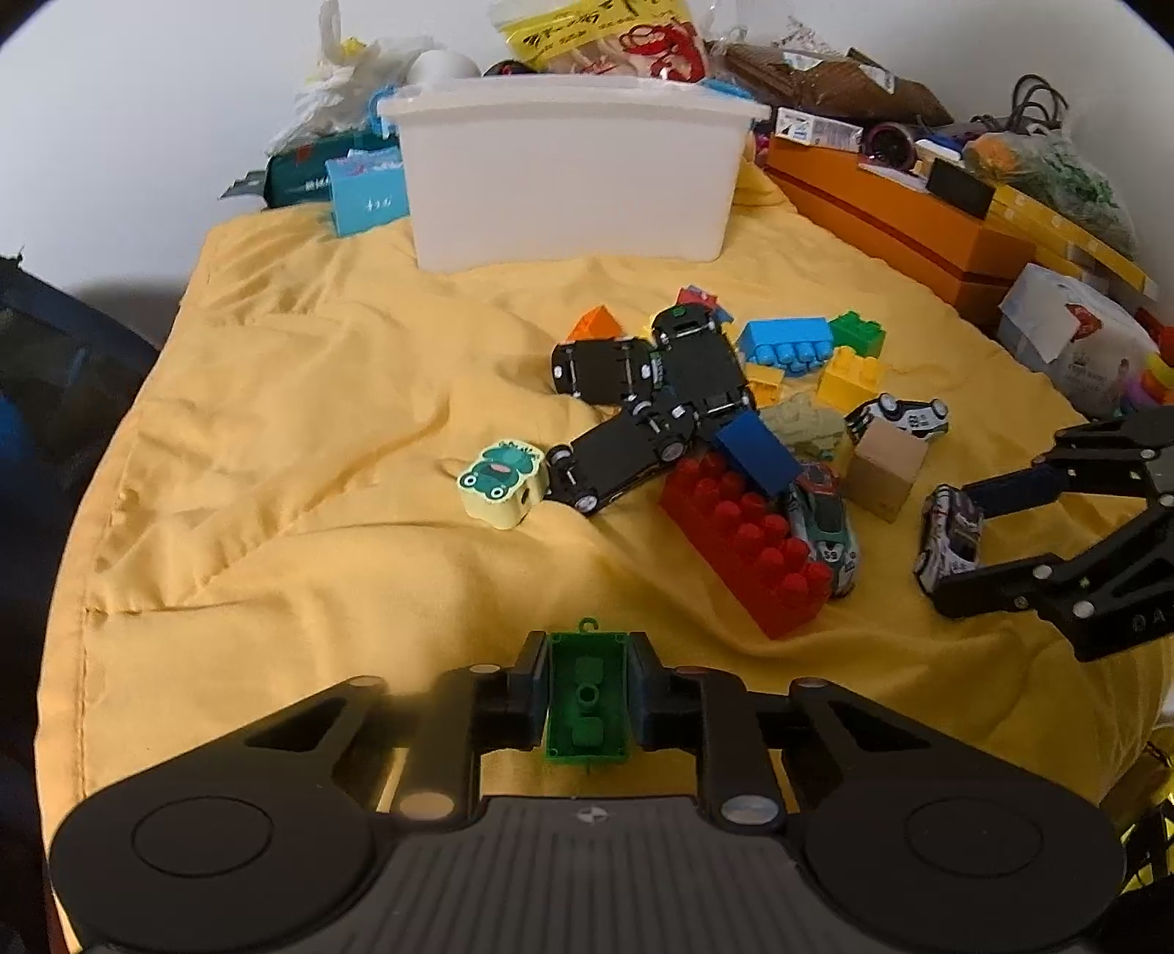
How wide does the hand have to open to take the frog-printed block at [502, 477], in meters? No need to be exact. About 0.04 meters.
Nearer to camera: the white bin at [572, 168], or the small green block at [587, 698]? The closer one is the small green block.
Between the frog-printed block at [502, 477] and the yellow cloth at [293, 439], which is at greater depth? Farther: the yellow cloth
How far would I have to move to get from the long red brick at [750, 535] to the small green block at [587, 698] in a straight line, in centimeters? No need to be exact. It's about 8 centimeters.
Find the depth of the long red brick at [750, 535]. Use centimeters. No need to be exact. It's roughly 18 centimeters from the lens.
